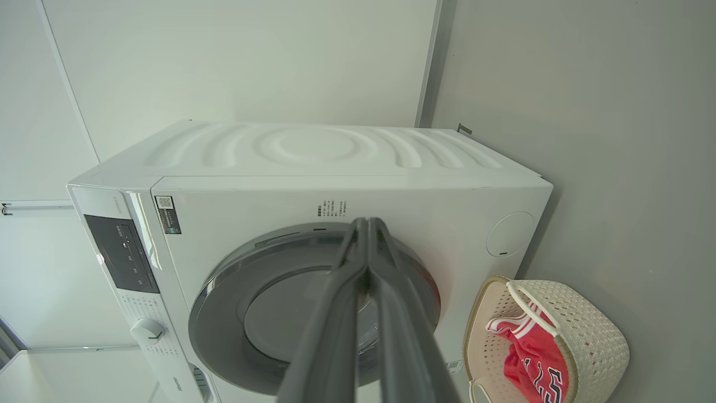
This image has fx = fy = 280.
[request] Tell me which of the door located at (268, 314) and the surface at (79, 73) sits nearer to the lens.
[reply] door located at (268, 314)
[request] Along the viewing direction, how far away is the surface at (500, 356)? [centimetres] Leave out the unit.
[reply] 56.9
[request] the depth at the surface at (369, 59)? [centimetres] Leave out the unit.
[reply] 86.6
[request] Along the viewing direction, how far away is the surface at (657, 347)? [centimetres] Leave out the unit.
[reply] 34.2
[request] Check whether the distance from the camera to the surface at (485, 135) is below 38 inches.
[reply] yes
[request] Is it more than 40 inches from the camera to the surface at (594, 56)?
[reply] no
